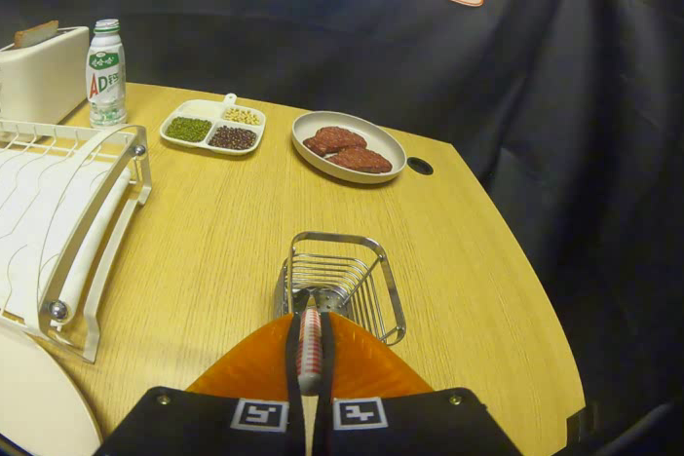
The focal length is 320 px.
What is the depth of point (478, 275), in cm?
36.3
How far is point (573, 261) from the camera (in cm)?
63.3
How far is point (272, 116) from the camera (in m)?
0.583
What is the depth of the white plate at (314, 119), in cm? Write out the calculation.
True span ≈ 20.0 cm
Opposite edges: (291, 130), (404, 164)
Apparent span = √((404 − 291)² + (164 − 130)²) = 118 px
Depth = focal length × true span / apparent span = 320 × 20.0 / 118 = 54.2 cm
